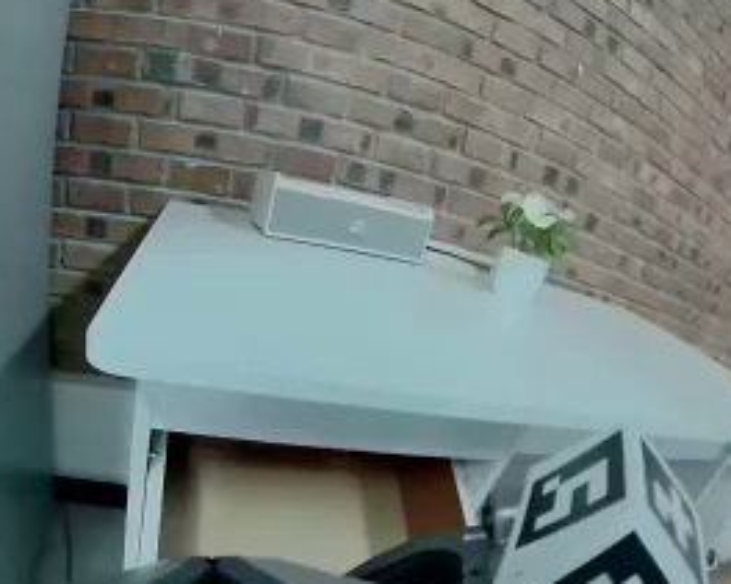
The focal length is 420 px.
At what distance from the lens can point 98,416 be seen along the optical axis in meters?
0.723

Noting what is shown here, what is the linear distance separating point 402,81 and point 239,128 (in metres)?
0.314

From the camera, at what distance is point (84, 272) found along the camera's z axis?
0.655 meters

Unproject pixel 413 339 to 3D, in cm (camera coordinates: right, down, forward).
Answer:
(4.0, 3.8, 35.8)

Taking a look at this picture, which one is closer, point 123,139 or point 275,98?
point 123,139

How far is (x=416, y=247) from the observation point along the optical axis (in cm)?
65.1

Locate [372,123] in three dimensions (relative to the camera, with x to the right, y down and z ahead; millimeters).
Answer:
(23, -310, 783)

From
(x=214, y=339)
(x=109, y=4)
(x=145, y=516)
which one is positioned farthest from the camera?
(x=109, y=4)

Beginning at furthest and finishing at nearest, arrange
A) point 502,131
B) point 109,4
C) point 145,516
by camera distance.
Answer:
point 502,131
point 109,4
point 145,516

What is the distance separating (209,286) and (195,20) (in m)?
0.559

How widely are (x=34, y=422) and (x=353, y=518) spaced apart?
1.926 ft

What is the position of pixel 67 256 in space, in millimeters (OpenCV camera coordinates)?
(-532, -83, 633)

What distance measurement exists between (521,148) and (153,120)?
2.412ft

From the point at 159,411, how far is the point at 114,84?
617 millimetres

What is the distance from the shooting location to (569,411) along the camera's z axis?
34.2cm

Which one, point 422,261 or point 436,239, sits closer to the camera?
point 422,261

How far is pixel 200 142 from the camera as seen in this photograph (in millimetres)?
674

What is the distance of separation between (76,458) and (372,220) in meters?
0.806

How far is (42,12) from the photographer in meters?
0.377

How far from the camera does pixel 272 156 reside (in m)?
0.733

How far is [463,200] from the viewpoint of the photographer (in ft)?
2.976

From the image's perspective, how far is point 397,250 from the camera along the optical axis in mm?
639

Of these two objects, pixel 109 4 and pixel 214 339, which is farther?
pixel 109 4
